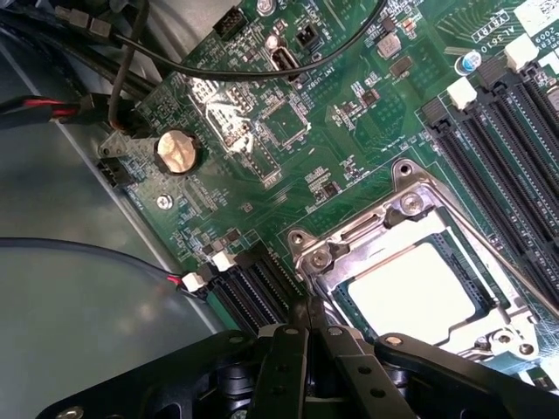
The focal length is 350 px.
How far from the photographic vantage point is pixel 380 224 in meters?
0.144

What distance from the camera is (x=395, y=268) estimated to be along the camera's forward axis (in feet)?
0.477

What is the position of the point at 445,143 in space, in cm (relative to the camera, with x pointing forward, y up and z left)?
(13.2, 2.7, -6.4)

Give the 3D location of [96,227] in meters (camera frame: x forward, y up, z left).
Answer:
(0.155, -0.006, 0.083)

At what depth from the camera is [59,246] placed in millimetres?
134

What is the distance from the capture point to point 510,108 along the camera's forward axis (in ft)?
0.406

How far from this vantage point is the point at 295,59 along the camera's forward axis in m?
0.139

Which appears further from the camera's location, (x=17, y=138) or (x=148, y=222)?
(x=148, y=222)

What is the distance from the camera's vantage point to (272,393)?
0.075m

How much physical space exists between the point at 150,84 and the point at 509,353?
0.211m

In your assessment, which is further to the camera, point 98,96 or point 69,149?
point 69,149

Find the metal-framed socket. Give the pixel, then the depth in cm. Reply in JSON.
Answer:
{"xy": [410, 206], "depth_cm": 13.9}

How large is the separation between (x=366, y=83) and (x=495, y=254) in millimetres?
87

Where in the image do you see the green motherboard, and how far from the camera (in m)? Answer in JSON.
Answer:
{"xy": [262, 113], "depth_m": 0.151}

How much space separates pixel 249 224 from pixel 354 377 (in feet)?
0.317

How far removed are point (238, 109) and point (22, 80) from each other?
0.110 meters

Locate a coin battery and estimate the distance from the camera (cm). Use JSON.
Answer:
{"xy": [176, 151], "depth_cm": 16.0}

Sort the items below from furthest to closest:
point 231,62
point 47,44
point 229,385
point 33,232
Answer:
point 47,44 → point 231,62 → point 33,232 → point 229,385

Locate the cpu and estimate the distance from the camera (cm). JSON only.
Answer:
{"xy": [414, 290], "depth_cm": 14.6}

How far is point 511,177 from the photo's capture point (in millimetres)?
129

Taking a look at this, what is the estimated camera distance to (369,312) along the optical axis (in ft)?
0.501
